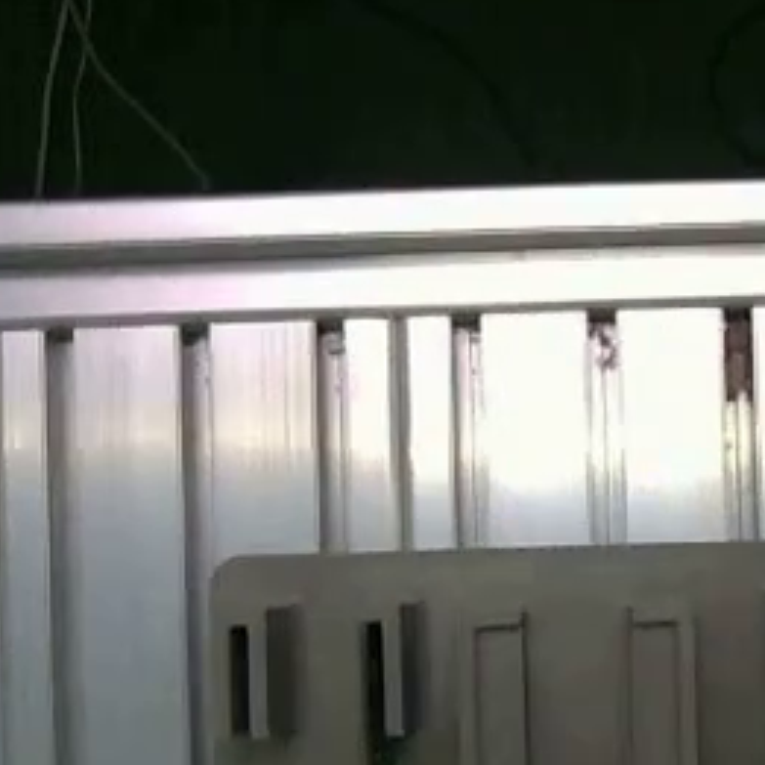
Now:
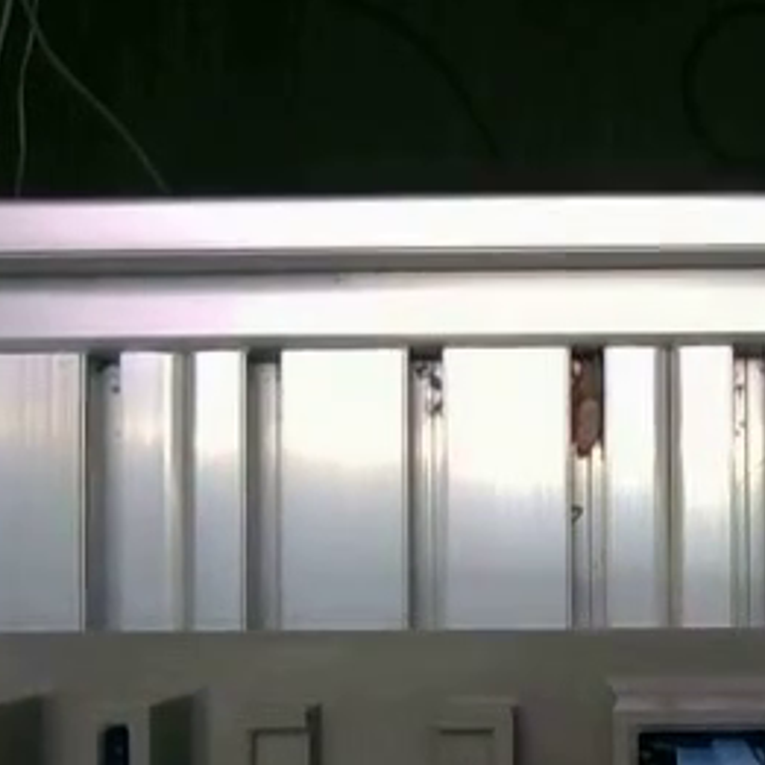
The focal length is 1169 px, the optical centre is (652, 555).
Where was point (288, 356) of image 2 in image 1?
[486, 320]
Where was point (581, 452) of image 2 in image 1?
[731, 398]
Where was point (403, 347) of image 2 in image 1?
[583, 310]
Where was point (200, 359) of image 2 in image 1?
[411, 324]
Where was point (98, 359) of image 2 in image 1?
[321, 326]
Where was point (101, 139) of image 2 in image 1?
[153, 148]
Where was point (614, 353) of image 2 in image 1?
[759, 312]
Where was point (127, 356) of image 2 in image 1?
[350, 323]
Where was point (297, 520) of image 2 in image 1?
[497, 459]
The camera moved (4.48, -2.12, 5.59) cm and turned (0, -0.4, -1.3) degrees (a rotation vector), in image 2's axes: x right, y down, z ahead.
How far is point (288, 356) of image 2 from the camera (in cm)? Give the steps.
In image 1: (486, 320)
Lens distortion: small
Without the rotation = (486, 320) rotated by (0, 0.4, 1.3) degrees = (500, 317)
Disparity in x = 500 − 288 = 212 px
Pixels from centre = 500 − 652 = -152 px
Depth = (focal length × move right − pixels from centre × move ahead) ÷ disparity = (1169 × 4.48 − (-152) × 5.59) ÷ 212 = (5237.12 − (-849.68)) ÷ 212 = 6086.8 ÷ 212 = 28.7 cm
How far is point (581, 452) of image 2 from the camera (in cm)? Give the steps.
In image 1: (731, 398)
Lens distortion: small
Without the rotation = (731, 398) rotated by (0, 0.4, 1.3) degrees = (743, 400)
Disparity in x = 743 − 581 = 162 px
Pixels from centre = 743 − 652 = 91 px
Depth = (focal length × move right − pixels from centre × move ahead) ÷ disparity = (1169 × 4.48 − 91 × 5.59) ÷ 162 = (5237.12 − 508.69) ÷ 162 = 4728.43 ÷ 162 = 29.2 cm
